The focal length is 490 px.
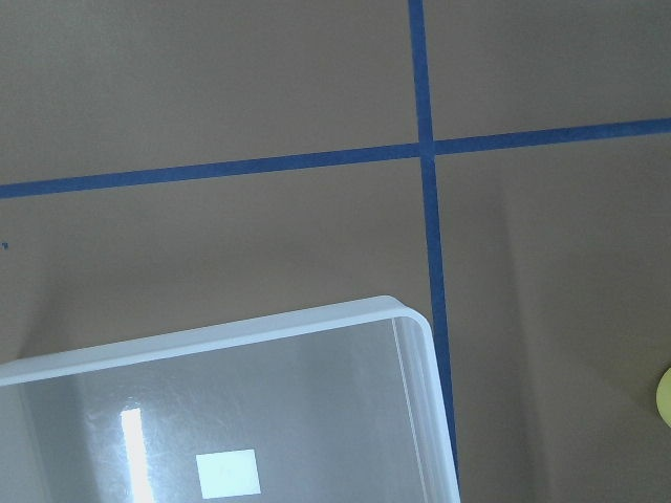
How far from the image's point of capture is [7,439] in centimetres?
37.4

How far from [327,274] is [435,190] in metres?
0.096

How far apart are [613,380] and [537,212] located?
132 mm

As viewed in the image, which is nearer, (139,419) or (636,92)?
(636,92)

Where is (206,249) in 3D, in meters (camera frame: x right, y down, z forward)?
(-0.094, -0.003, 0.353)

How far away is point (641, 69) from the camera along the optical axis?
1.055 feet

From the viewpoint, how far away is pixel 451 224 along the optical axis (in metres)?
0.340

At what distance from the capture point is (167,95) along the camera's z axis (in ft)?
1.127

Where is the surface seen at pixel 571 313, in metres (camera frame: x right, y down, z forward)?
(0.165, 0.042, 0.340)

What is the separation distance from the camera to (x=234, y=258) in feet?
1.155

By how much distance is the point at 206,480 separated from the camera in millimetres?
369

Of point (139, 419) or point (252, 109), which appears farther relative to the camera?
point (139, 419)

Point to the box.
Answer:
(262, 325)

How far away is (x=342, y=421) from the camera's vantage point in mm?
358

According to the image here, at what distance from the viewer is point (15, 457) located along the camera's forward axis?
1.231ft

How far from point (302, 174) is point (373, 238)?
6.7 cm

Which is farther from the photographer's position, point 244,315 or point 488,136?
point 244,315

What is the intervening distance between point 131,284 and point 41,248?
0.239 ft
